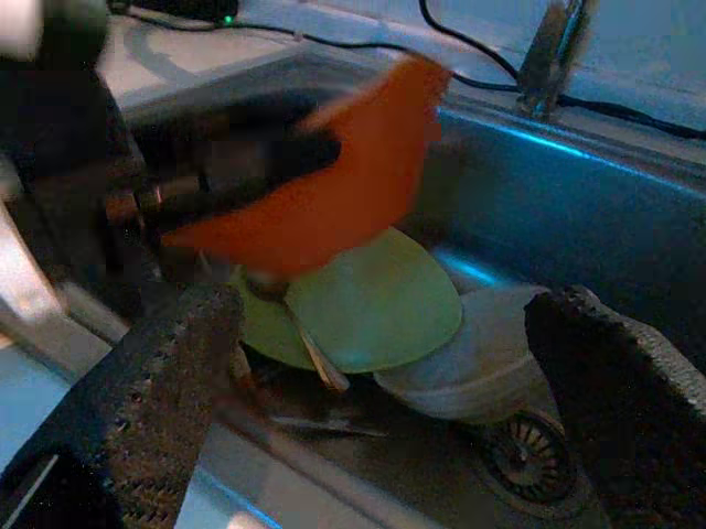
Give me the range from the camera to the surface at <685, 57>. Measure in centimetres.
Roughly 37.4 centimetres
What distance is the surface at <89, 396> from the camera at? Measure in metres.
Roughly 0.062 metres
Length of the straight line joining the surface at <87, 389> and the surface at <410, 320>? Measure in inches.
Roughly 13.8 inches
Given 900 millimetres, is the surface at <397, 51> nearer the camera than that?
Yes
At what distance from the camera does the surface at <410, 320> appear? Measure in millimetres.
Roughly 398 millimetres
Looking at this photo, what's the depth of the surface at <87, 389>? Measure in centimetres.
Roughly 6.4 centimetres
